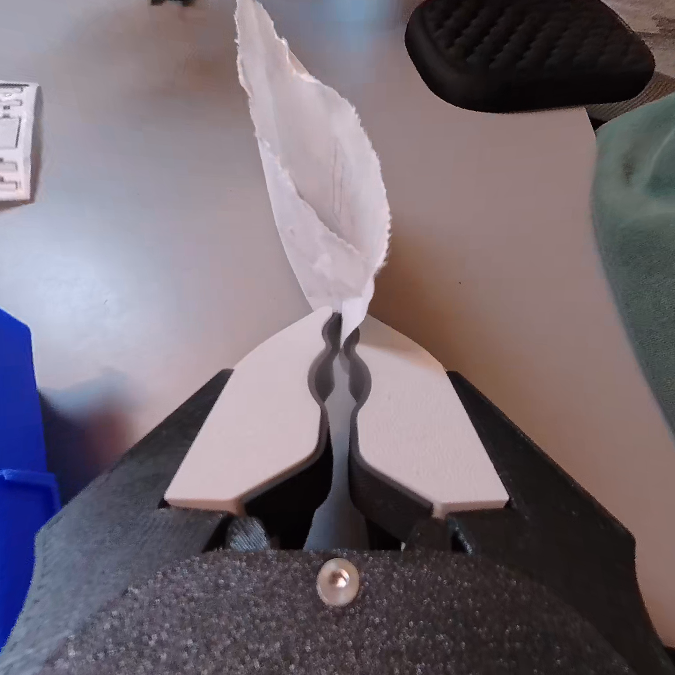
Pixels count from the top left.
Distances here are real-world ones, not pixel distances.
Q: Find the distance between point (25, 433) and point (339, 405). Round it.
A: I'd say 4 inches.
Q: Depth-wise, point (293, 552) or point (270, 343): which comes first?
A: point (293, 552)
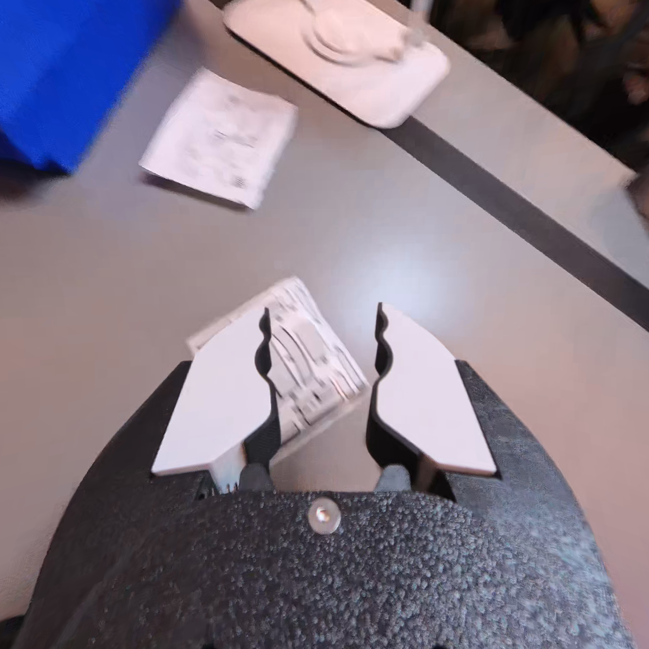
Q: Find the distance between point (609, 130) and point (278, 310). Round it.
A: I'd say 79 inches.
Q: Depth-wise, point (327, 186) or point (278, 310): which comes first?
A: point (278, 310)
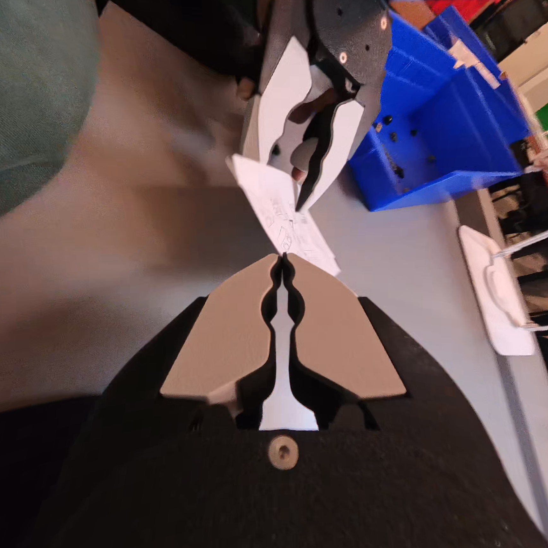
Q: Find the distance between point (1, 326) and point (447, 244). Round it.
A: I'd say 20 inches.
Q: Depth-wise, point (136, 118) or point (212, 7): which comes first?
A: point (136, 118)
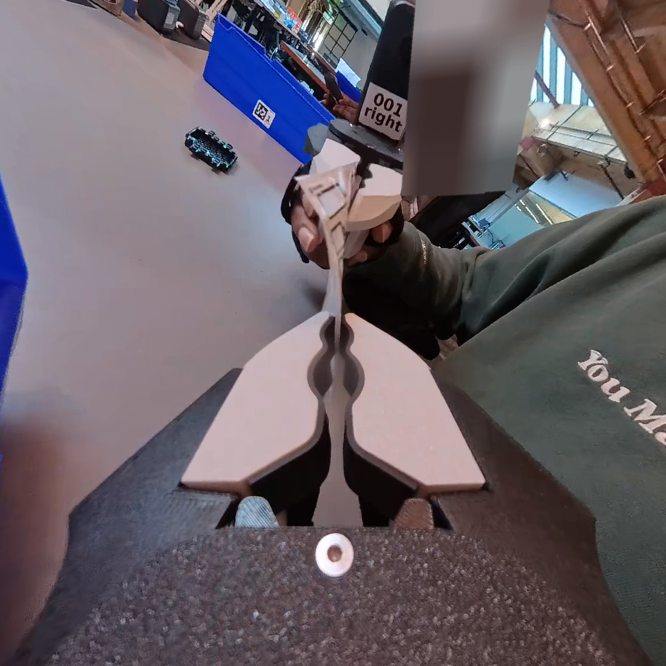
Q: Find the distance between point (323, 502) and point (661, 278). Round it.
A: I'd say 12 inches.
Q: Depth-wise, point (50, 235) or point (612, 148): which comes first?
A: point (50, 235)
